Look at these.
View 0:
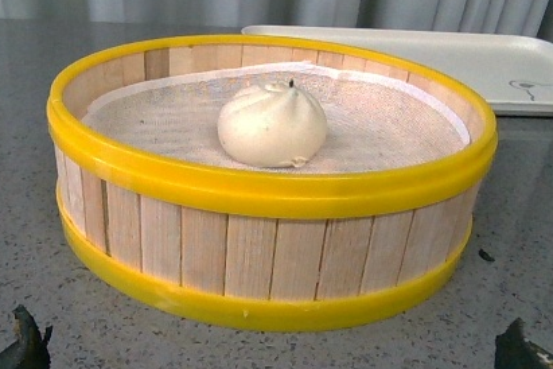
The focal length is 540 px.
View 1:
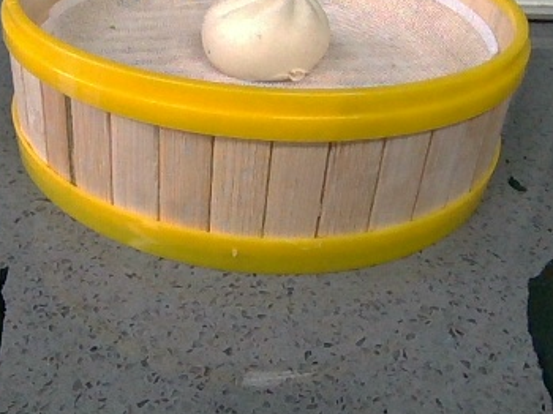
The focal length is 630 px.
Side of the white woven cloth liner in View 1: left.
